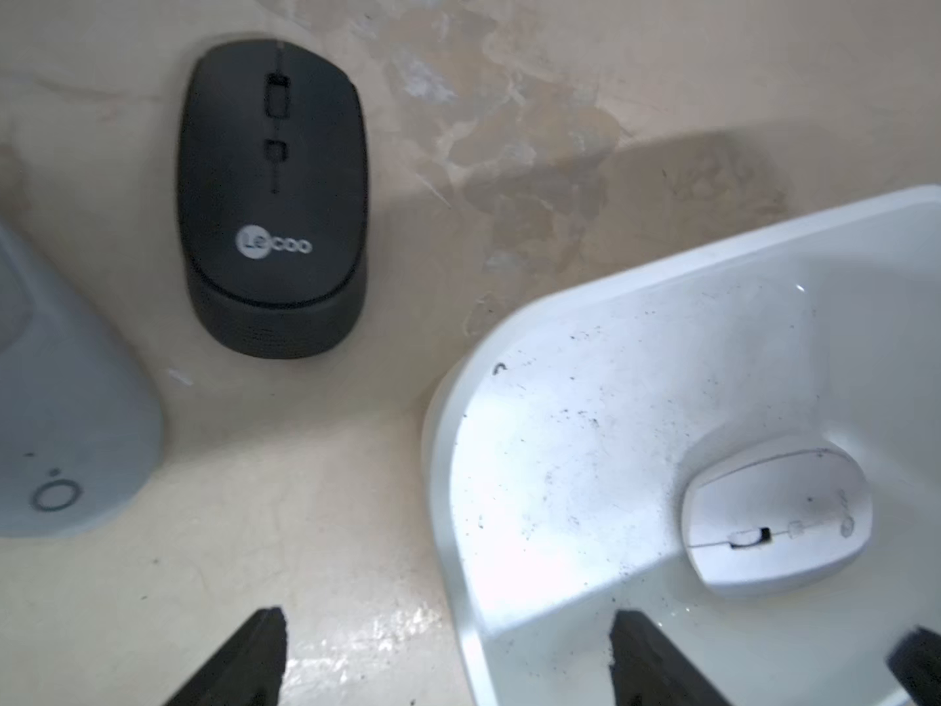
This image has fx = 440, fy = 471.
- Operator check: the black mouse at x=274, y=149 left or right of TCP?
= left
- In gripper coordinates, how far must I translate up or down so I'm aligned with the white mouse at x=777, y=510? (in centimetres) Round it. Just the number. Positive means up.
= -5
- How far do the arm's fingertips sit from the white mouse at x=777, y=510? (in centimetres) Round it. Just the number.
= 17
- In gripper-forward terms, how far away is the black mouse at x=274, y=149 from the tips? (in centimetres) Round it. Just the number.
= 9
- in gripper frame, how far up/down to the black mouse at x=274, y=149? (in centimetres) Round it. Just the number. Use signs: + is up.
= 9
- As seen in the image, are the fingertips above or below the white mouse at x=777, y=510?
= below
